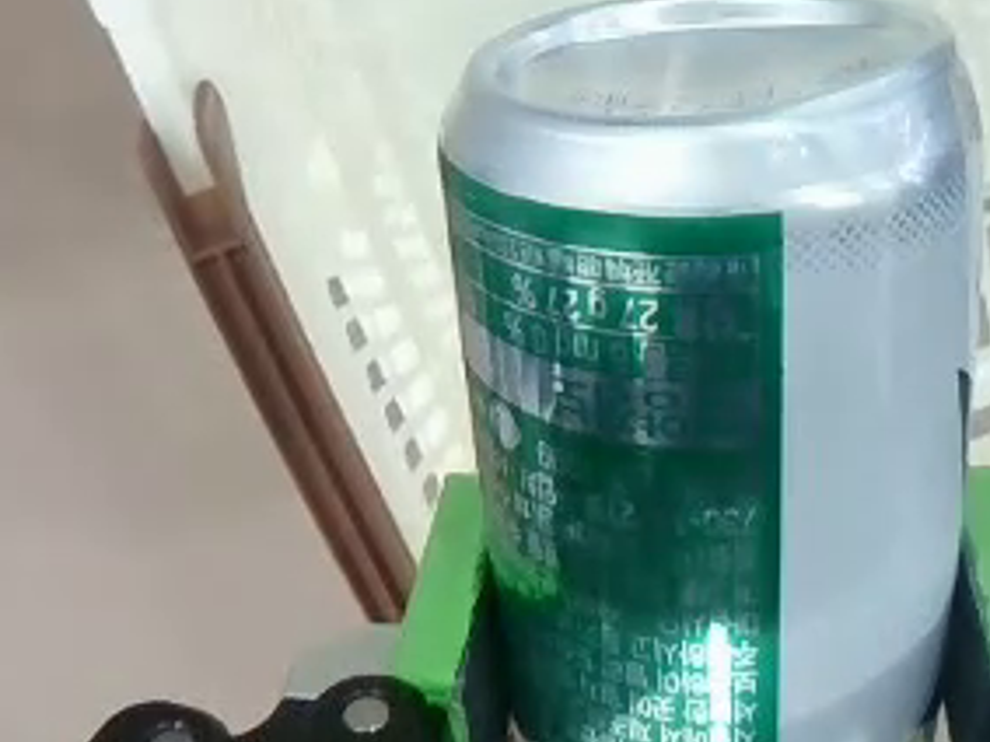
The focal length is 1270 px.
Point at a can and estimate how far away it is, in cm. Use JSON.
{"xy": [715, 194], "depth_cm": 9.6}
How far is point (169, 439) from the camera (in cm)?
44.2
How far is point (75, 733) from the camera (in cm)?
47.8
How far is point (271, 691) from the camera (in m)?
0.481
